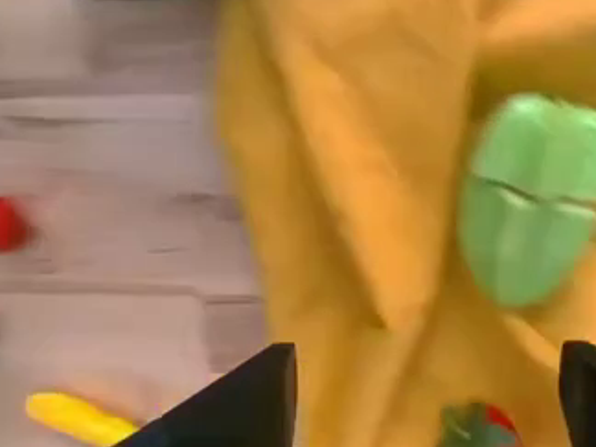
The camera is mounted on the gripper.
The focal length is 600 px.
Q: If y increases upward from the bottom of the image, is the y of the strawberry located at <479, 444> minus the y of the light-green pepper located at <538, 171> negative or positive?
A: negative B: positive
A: A
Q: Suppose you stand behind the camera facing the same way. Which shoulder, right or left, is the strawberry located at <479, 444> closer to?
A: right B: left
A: A
